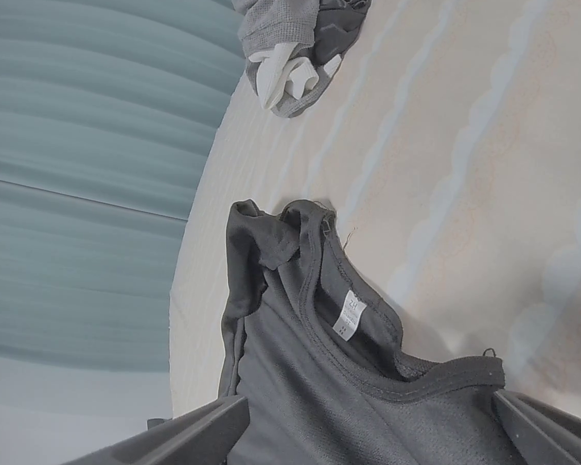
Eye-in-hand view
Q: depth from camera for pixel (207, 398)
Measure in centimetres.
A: It's roughly 47.7 centimetres from the lens.
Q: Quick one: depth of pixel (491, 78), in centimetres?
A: It's 11.2 centimetres away.
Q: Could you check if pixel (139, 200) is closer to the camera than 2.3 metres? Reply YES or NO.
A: YES.
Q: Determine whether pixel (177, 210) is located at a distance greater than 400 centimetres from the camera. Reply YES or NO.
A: NO.
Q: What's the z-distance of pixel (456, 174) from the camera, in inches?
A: Around 4.9 inches.
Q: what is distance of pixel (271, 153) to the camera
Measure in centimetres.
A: Its depth is about 39.5 centimetres.
